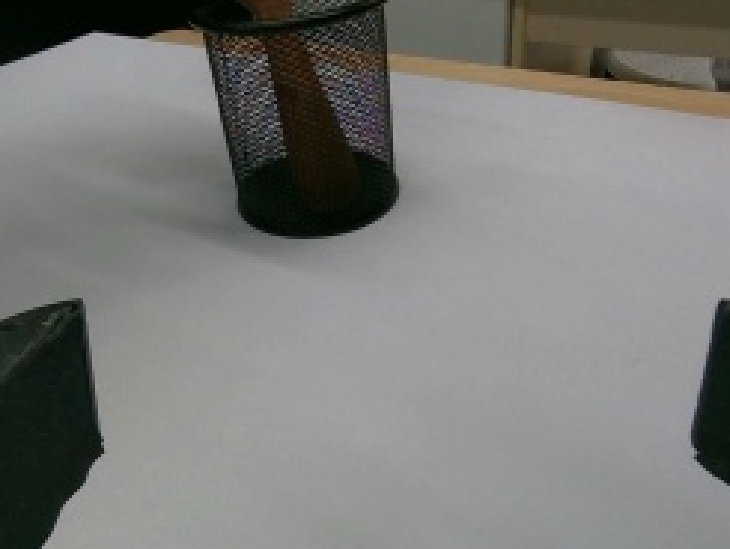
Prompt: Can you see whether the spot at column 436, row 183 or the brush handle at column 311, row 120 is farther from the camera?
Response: spot at column 436, row 183

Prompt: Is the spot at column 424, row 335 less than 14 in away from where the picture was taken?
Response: yes

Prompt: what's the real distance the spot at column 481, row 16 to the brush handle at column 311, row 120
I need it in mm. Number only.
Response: 1340

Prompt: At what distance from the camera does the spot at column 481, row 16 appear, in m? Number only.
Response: 1.483

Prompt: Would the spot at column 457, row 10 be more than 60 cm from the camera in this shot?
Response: yes

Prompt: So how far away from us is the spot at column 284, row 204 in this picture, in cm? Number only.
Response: 30.0

